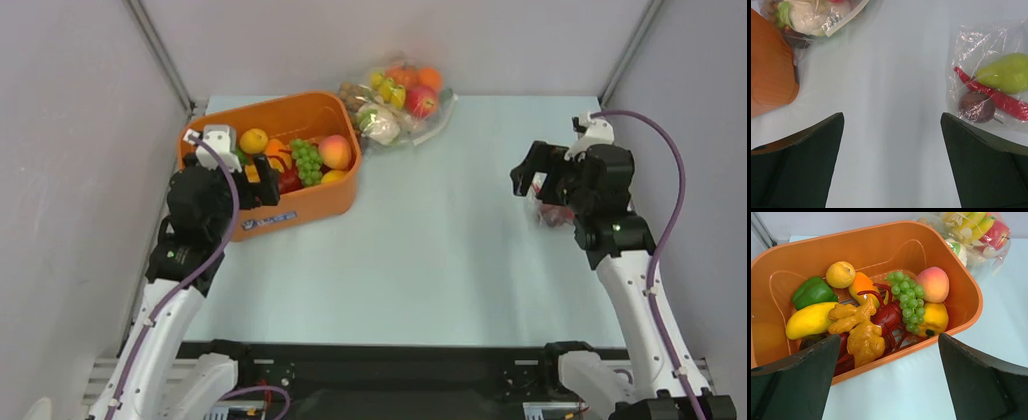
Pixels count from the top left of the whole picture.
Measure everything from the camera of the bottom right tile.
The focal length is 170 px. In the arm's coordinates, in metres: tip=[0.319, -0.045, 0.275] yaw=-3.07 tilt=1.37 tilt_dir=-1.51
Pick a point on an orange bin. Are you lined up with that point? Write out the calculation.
Orange bin: at (880, 246)
Going straight down, the gripper lands at: (885, 363)
Error right in the image ≈ -0.014 m
Error up in the image ≈ 0.283 m
Image right, in the arm's axes = (cos(yaw), sin(yaw)) = (cos(-3.07), sin(-3.07)) = (-0.997, -0.072)
Image up, in the arm's axes = (-sin(yaw), cos(yaw)) = (0.072, -0.997)
Move = error right × image right + error up × image up = -0.014 × (-0.997, -0.072) + 0.283 × (0.072, -0.997) = (0.034, -0.281) m
Target = tip + move = (0.319, -0.045) + (0.034, -0.281) = (0.353, -0.326) m
Distance to move = √(0.034² + (-0.281)²) = 0.283 m
Lined up (within 0.02 m)? 0.283 ≥ 0.02, so no
